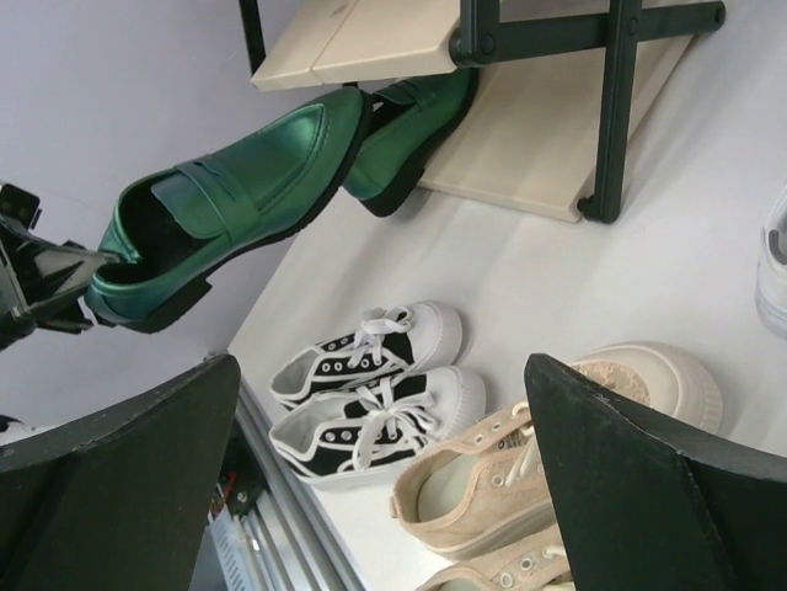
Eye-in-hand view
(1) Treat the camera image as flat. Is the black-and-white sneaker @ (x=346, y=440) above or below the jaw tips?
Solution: below
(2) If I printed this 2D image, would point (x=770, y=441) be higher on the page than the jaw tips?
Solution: no
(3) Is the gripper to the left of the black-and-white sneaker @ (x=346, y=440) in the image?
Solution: no
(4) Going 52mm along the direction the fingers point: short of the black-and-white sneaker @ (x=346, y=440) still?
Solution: yes
